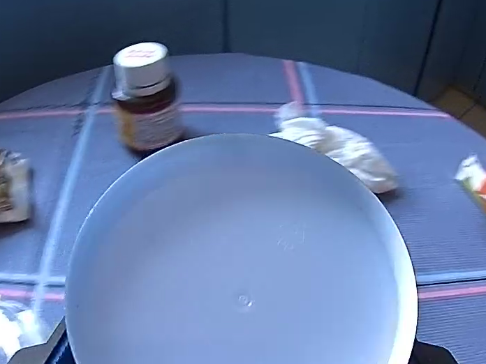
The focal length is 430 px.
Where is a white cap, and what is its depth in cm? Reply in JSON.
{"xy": [141, 63], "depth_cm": 24.5}
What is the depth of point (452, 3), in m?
1.019
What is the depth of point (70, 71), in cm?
46.8
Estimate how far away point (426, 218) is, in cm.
25.3
